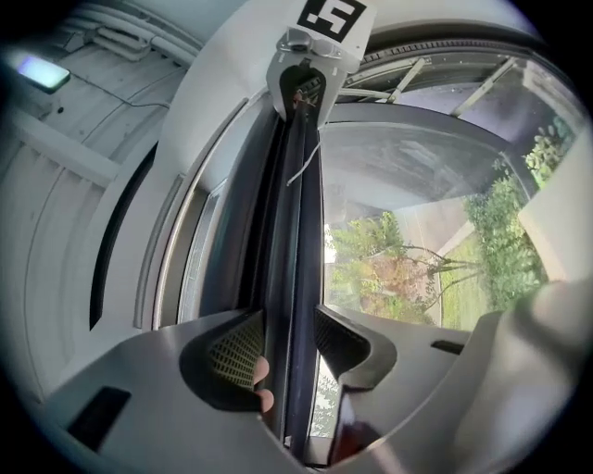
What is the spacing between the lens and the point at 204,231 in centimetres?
62.2

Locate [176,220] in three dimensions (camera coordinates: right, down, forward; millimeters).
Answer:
(-157, -22, 152)

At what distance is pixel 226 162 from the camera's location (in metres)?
0.511

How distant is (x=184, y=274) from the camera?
0.548 meters

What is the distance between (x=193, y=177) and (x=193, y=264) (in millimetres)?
550

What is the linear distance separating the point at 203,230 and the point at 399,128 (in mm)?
855

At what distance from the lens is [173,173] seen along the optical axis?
1.917 ft

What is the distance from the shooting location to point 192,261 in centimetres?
57.1

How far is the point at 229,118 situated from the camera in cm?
23.6

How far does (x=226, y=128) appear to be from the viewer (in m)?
0.224

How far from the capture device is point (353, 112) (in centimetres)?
26.7

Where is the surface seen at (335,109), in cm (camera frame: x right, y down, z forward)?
(10.0, -31.8, 27.0)

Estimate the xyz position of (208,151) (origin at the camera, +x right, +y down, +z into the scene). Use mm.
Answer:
(-150, -149, 198)

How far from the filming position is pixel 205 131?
0.397 m
